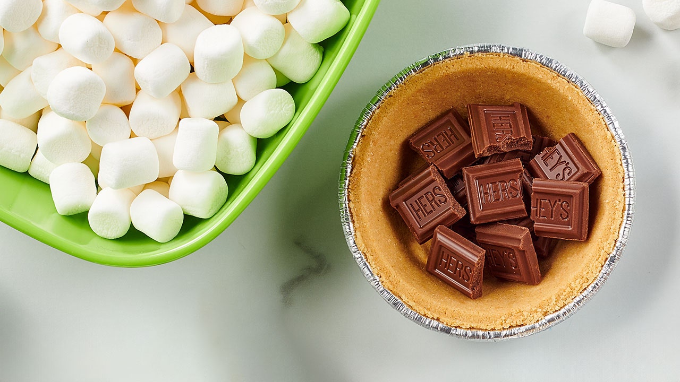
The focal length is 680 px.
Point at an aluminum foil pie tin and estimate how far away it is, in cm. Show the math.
Position in the image: (611, 258)
Edges: (449, 50), (527, 335)
Apparent span = √((527 - 449)² + (335 - 50)²) = 295 px
Physical span ≈ 9.1 cm
Distance = focal length · physical span / apparent span = 680 · 9.1 / 295 = 21.0 cm
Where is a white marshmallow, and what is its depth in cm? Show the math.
Position in the image: (128, 163)
Edges: (99, 172), (157, 154)
Apparent span = √((157 - 99)² + (172 - 154)²) = 61 px
Physical span ≈ 1.7 cm
Distance = focal length · physical span / apparent span = 680 · 1.7 / 61 = 19.0 cm
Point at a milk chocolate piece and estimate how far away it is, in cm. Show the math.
Position in the image: (425, 203)
Edges: (409, 176), (439, 225)
Apparent span = √((439 - 409)² + (225 - 176)²) = 57 px
Physical span ≈ 1.8 cm
Distance = focal length · physical span / apparent span = 680 · 1.8 / 57 = 21.5 cm
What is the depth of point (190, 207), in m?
0.199
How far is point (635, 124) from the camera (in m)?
0.237
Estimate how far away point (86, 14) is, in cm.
19.3
